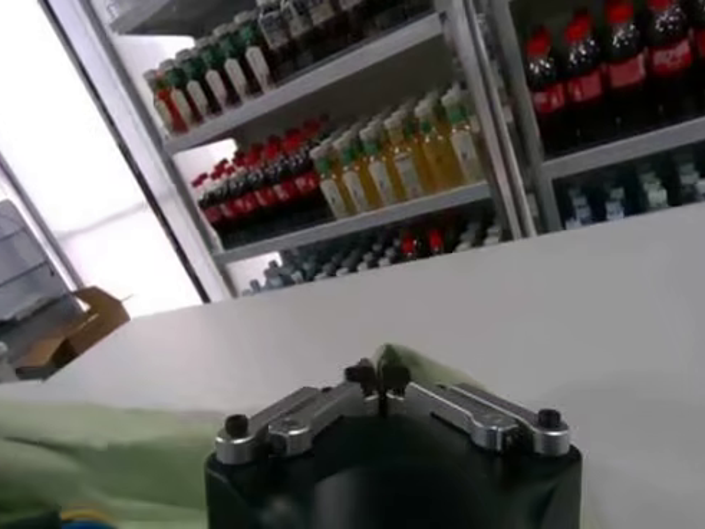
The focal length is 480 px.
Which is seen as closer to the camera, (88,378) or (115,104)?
(88,378)

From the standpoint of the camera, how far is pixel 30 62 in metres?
2.338

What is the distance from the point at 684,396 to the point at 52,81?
2810 millimetres

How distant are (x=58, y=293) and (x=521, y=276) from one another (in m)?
3.294

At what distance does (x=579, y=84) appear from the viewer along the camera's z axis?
909mm

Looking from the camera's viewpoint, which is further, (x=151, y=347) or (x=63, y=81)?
(x=63, y=81)

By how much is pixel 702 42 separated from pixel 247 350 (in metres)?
0.912

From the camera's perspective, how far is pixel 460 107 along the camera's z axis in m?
1.033

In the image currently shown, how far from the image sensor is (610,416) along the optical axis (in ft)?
0.936

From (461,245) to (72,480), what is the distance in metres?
0.966

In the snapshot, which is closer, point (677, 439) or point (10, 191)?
point (677, 439)

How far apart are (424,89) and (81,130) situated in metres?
1.902

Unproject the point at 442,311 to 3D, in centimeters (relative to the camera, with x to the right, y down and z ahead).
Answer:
(9.1, 4.7, 47.4)

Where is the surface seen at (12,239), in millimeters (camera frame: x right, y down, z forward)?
(-2111, -155, 2992)

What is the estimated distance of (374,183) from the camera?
1191 mm

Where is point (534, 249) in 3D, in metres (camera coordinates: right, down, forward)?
(0.197, -0.016, 0.507)

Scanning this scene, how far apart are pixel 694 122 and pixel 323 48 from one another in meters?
0.789

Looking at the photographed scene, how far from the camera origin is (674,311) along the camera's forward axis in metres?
0.341

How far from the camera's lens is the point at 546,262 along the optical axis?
47.4 cm

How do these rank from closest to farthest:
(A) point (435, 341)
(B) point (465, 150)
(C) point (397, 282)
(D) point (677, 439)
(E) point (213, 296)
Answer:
1. (D) point (677, 439)
2. (A) point (435, 341)
3. (C) point (397, 282)
4. (B) point (465, 150)
5. (E) point (213, 296)

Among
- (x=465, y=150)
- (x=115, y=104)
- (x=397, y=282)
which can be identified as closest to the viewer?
(x=397, y=282)

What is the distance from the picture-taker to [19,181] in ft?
9.196

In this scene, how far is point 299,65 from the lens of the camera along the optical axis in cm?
117.6
